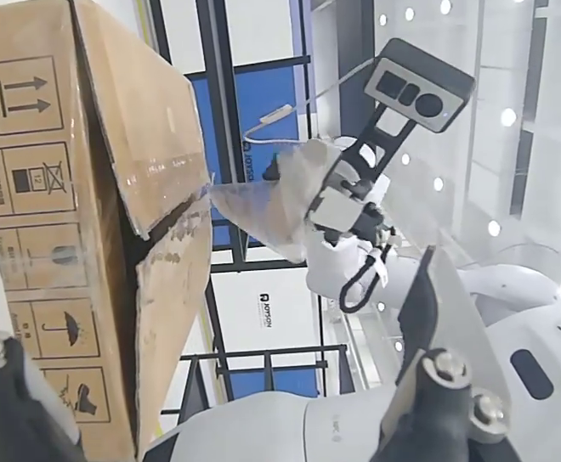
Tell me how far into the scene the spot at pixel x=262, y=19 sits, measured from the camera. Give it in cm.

Approximately 272 centimetres.

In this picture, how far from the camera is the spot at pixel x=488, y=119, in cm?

596 centimetres.

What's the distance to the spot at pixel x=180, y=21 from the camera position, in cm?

275 centimetres, roughly.

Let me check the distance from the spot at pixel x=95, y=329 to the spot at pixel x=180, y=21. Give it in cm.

About 303 centimetres.

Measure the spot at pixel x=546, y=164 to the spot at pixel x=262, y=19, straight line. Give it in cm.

Roughly 434 centimetres.

